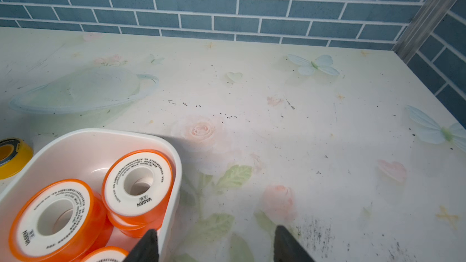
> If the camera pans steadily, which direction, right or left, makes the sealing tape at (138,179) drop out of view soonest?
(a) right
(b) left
(a)
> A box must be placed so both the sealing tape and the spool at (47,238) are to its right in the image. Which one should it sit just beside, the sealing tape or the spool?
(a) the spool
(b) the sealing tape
(a)
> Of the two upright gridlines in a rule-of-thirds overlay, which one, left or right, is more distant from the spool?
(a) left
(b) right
(b)
